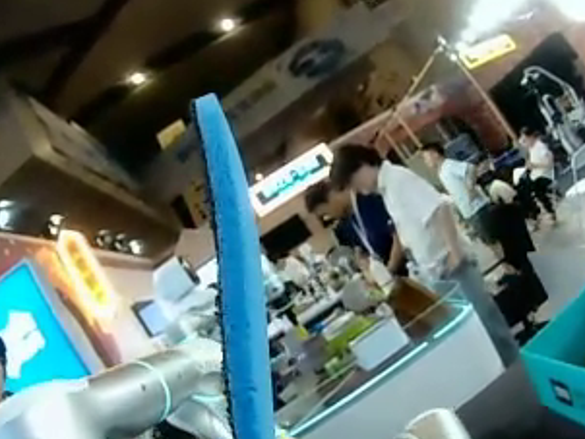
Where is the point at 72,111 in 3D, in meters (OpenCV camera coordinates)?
(-3.025, -1.658, 5.035)

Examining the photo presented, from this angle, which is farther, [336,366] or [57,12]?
[57,12]

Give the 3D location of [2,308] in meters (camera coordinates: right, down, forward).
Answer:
(-1.067, 0.284, 1.203)

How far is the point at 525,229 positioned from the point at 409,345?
119.1cm

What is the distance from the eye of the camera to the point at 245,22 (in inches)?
237.26

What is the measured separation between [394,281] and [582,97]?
5211 mm

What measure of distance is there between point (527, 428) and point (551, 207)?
14.601ft

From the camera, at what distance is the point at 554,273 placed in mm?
1550

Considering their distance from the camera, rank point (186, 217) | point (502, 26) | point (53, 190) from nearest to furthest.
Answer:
point (53, 190)
point (502, 26)
point (186, 217)

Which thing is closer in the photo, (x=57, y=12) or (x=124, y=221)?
(x=57, y=12)

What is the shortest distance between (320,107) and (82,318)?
16.334 ft

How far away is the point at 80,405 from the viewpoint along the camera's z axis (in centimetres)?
34.5

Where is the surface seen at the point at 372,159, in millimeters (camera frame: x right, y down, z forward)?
(380, -292, 1907)

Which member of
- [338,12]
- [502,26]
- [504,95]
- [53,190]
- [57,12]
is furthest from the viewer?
[338,12]

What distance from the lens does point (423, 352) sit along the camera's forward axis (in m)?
1.346

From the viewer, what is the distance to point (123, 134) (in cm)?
619.2

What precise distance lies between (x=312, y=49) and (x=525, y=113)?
3.544 meters

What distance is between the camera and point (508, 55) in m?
5.253

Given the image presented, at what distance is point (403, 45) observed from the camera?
6.093 m

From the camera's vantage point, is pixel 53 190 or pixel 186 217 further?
pixel 186 217

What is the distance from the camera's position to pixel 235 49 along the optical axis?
637.5 centimetres

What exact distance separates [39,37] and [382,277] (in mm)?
4468

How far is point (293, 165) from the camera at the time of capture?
276.87 inches
